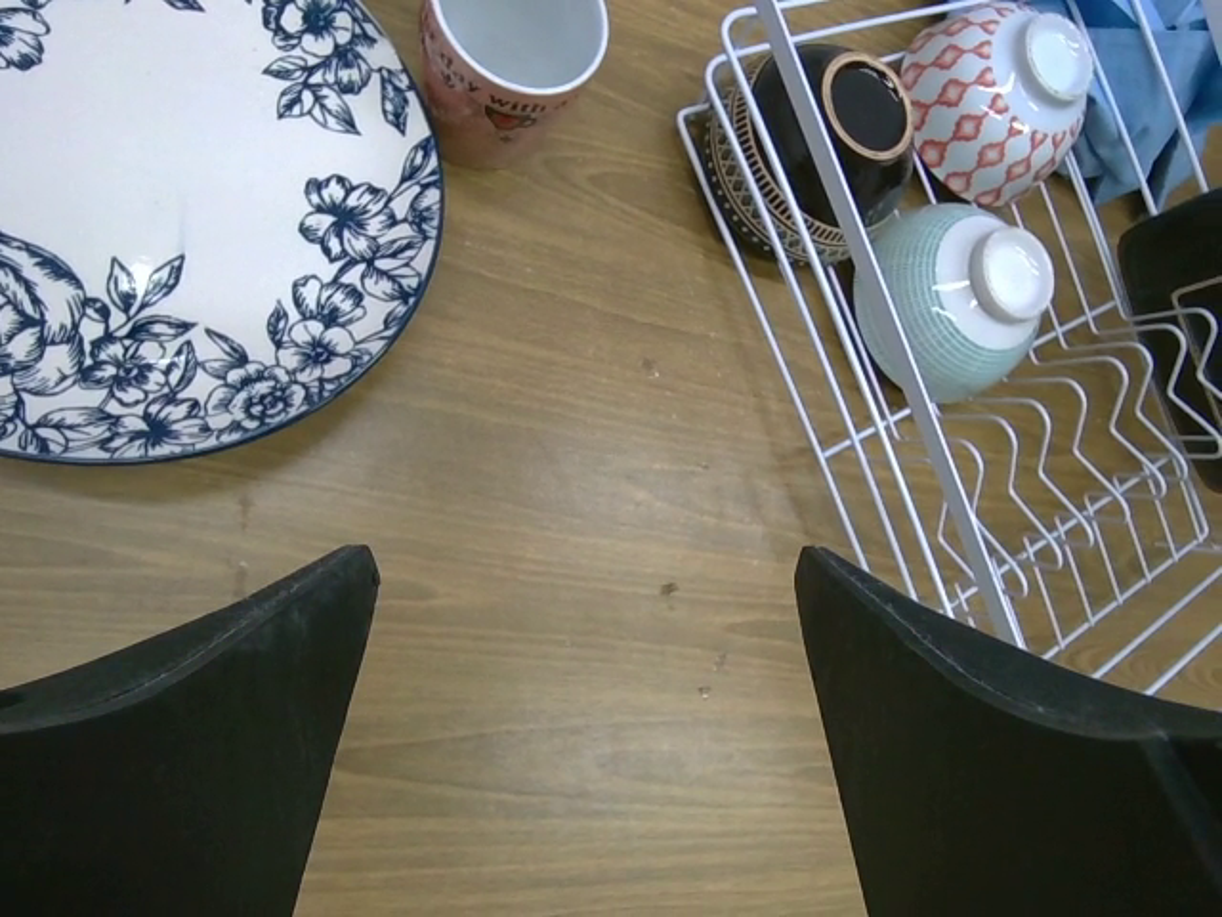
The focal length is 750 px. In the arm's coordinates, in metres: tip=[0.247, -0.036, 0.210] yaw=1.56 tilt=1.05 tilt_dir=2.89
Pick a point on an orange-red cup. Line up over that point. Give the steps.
Orange-red cup: pixel (506, 65)
Going straight down, the gripper lands at: (430, 563)
Error right in the picture: about 0.010 m
Error up in the picture: about 0.191 m
Picture right, in the arm's axes = (cos(yaw), sin(yaw)) = (cos(1.56), sin(1.56)) = (0.011, 1.000)
Picture up, in the arm's axes = (-sin(yaw), cos(yaw)) = (-1.000, 0.011)
Move = error right * picture right + error up * picture up = 0.010 * (0.011, 1.000) + 0.191 * (-1.000, 0.011) = (-0.191, 0.012) m
Goal = tip + move = (0.247, -0.036) + (-0.191, 0.012) = (0.056, -0.024) m
Distance to move = sqrt((-0.191)^2 + 0.012^2) = 0.191 m
Lined up to begin with (within 0.02 m)? 0.191 >= 0.02, so no
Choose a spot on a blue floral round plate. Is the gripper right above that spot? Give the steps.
Blue floral round plate: pixel (174, 213)
Going straight down, the gripper lands at: (430, 563)
Error right in the picture: about -0.102 m
Error up in the picture: about 0.125 m
Picture right, in the arm's axes = (cos(yaw), sin(yaw)) = (cos(1.56), sin(1.56)) = (0.011, 1.000)
Picture up, in the arm's axes = (-sin(yaw), cos(yaw)) = (-1.000, 0.011)
Move = error right * picture right + error up * picture up = -0.102 * (0.011, 1.000) + 0.125 * (-1.000, 0.011) = (-0.126, -0.101) m
Goal = tip + move = (0.247, -0.036) + (-0.126, -0.101) = (0.121, -0.137) m
Distance to move = sqrt((-0.126)^2 + (-0.101)^2) = 0.161 m
Lined up (within 0.02 m)? 0.161 >= 0.02, so no
